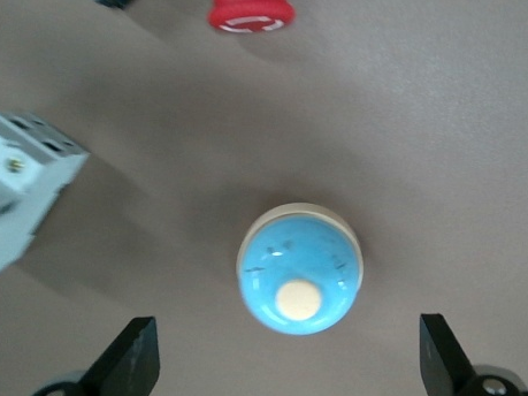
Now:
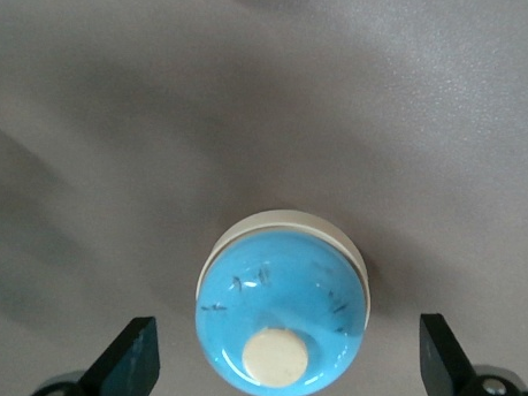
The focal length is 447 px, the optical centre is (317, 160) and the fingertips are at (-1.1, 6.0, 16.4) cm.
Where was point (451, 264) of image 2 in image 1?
[420, 237]
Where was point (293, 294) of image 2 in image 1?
[308, 257]
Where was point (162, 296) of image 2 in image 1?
[212, 268]
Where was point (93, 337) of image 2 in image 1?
[161, 302]
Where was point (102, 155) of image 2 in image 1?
[169, 170]
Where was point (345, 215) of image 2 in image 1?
[342, 205]
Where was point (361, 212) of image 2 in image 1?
[354, 202]
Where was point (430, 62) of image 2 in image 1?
[397, 94]
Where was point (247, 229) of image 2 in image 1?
[274, 216]
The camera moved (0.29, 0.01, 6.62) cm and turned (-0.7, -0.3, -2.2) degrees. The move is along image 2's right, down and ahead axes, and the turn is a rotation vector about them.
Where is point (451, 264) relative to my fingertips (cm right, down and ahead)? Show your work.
Match in image 1: (420, 237)
Lens distortion: small
With the camera's turn undone = (420, 237) rotated by (0.7, 0.3, 2.2) degrees = (419, 235)
Disparity in x = 419 - 451 = -32 px
Pixels from centre = 419 - 317 = 102 px
Depth = (focal length × move right - pixels from centre × move ahead) / disparity = (447 × 0.29 - 102 × 6.62) / (-32) = (129.63 - 675.24) / (-32) = -545.61 / (-32) = 17.1 cm
Right of the camera = (x - centre x) × depth / focal length = (451 - 317) × 17.1 / 447 = 5.1 cm
Down from the camera = (y - centre y) × depth / focal length = (264 - 160) × 17.1 / 447 = 4.0 cm
Offset = (right, down, depth) - fingertips = (5.1, 4.0, 17.1) - (-1.1, 6.0, 16.4) = (6.2, -2.0, 0.7) cm
Would closing now pinch that exact spot? no
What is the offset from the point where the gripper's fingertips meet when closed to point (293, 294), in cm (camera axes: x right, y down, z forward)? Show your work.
Match in image 1: (308, 257)
Lens distortion: small
With the camera's turn undone = (308, 257) rotated by (0.7, 0.3, 2.2) degrees = (307, 251)
Disparity in y = 251 - 294 = -43 px
Pixels from centre = 251 - 160 = 91 px
Depth = (focal length × move down - pixels from centre × move ahead) / disparity = (447 × 0.01 - 91 × 6.62) / (-43) = (4.47 - 602.42) / (-43) = -597.95 / (-43) = 13.9 cm
Right of the camera = (x - centre x) × depth / focal length = (293 - 317) × 13.9 / 447 = -0.7 cm
Down from the camera = (y - centre y) × depth / focal length = (294 - 160) × 13.9 / 447 = 4.2 cm
Offset = (right, down, depth) - fingertips = (-0.7, 4.2, 13.9) - (-1.1, 6.0, 16.4) = (0.4, -1.8, -2.5) cm
Would closing now pinch that exact spot? no
